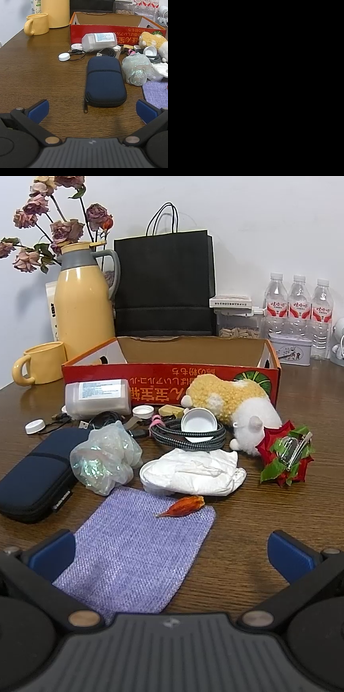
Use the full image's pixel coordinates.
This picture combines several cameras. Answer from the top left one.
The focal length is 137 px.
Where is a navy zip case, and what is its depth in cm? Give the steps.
Position in the image: (106, 84)
Edges: (85, 85), (123, 78)
Apparent span = sqrt((123 - 85)**2 + (85 - 78)**2) = 39 px
True span ~ 7.1 cm
Distance from the camera = focal length * true span / apparent span = 137 * 7.1 / 39 = 24.9 cm
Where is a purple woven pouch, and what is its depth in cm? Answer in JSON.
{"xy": [166, 97], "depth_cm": 24.0}
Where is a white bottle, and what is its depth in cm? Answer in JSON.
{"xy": [99, 41], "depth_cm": 34.8}
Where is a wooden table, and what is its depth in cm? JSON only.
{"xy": [20, 76], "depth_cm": 28.9}
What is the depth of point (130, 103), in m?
0.234
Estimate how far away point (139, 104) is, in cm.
13.2
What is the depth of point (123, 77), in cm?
28.7
